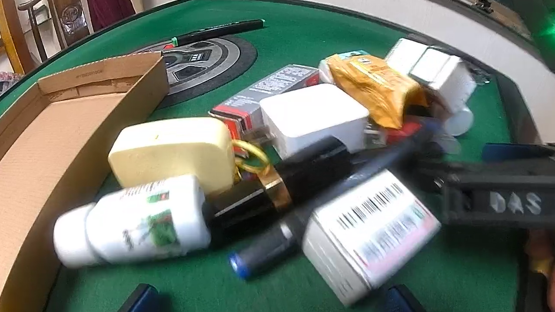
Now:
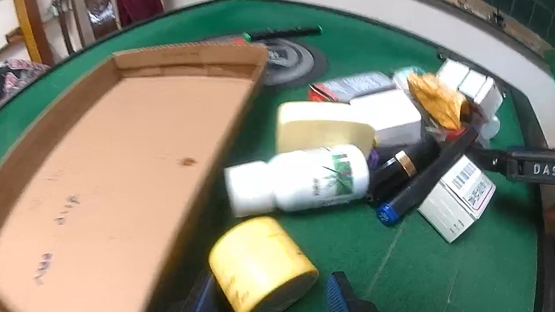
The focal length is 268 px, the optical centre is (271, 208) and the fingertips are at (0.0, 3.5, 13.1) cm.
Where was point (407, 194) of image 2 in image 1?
[267, 239]
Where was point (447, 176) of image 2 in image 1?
[330, 210]
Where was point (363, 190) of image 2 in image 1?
[197, 238]
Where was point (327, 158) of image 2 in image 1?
[143, 201]
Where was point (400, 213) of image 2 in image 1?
[255, 268]
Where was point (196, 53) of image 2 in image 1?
[100, 70]
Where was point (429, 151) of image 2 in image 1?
[323, 171]
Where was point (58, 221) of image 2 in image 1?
out of view
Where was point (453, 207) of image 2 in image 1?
[336, 260]
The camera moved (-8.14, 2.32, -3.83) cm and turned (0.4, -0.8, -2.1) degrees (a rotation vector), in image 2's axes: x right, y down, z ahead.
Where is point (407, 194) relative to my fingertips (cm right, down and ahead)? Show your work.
Match in image 1: (267, 239)
Lens distortion: too large to triangulate
Depth by eye ≈ 15.0 cm
Right of the camera ≈ 8.4 cm
Down from the camera ≈ -0.9 cm
Offset = (right, down, depth) - fingertips = (8.4, -0.9, 15.0) - (0.0, 3.5, 13.1) = (8.4, -4.4, 1.9) cm
Would the fingertips close on that exact spot? no
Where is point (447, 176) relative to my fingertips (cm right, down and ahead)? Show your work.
Match in image 1: (330, 210)
Lens distortion: too large to triangulate
Depth by eye ≈ 13.3 cm
Right of the camera ≈ 10.4 cm
Down from the camera ≈ -1.9 cm
Offset = (right, down, depth) - fingertips = (10.4, -1.9, 13.3) - (0.0, 3.5, 13.1) = (10.4, -5.4, 0.2) cm
Would the fingertips close on that exact spot? no
